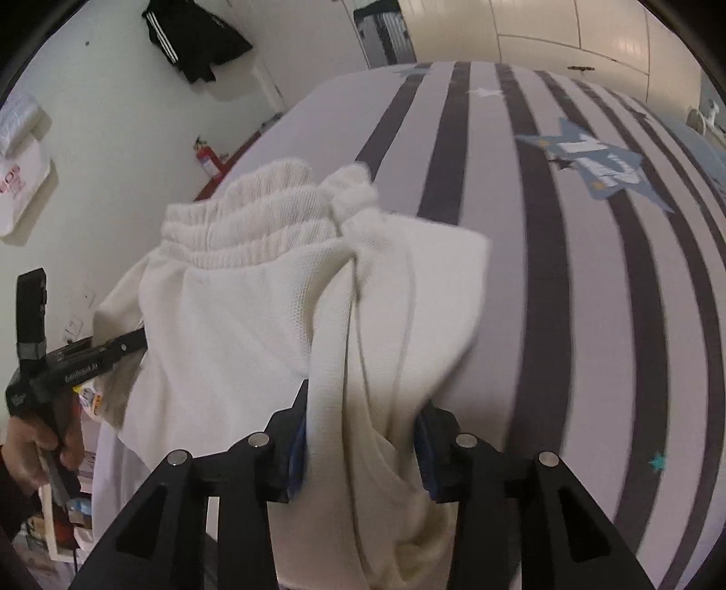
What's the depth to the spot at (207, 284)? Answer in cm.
16.7 cm.

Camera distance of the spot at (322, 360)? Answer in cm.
10.9 cm.

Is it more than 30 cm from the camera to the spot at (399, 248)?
No.

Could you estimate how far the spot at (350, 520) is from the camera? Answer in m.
0.089 m.

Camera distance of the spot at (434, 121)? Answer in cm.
31.7 cm.

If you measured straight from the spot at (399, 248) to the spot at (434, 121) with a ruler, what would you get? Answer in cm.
30.2 cm.

